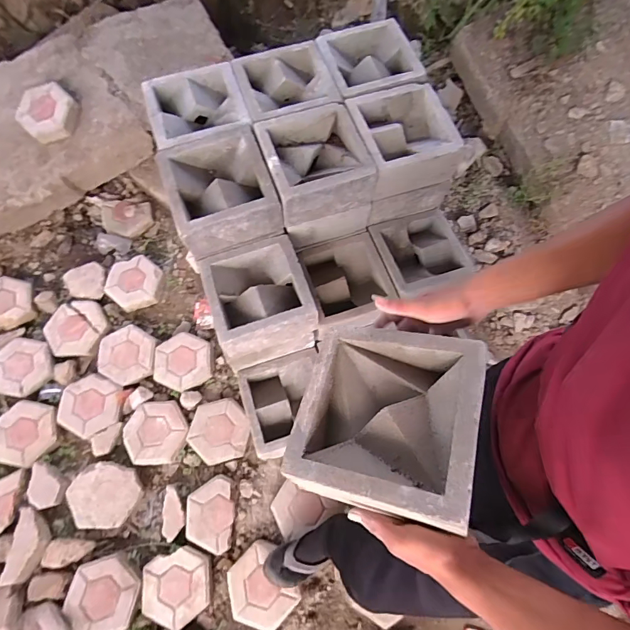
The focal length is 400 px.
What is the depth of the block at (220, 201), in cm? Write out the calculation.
Edge pixels: (203, 137), (238, 246)
True size: about 23.7 cm
Apparent size = sqrt((238 - 203)^2 + (246 - 137)^2) = 114 px
Distance = focal length * true size / apparent size = 400 * 23.7 / 114 = 83.2 cm
